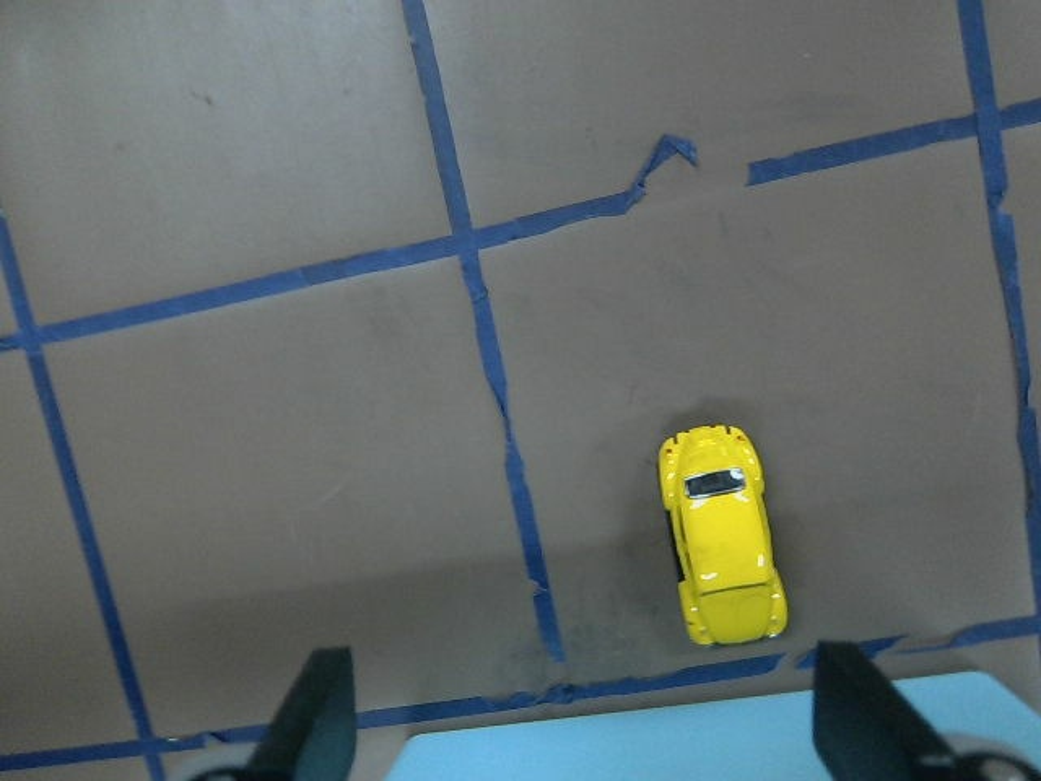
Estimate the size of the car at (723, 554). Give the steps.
Actual size ≈ 10.1 cm
Edges: (700, 427), (740, 641)
Size in the image = √((740 - 700)² + (641 - 427)²) = 218 px
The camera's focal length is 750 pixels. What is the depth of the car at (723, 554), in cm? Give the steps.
Depth = focal length × actual size / size in the image = 750 × 10.1 / 218 = 34.7 cm
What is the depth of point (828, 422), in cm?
35.7
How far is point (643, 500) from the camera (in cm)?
37.4
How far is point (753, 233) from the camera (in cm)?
34.7
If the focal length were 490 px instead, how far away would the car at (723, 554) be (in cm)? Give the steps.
Depth = focal length × actual size / size in the image = 490 × 10.1 / 218 = 22.7 cm
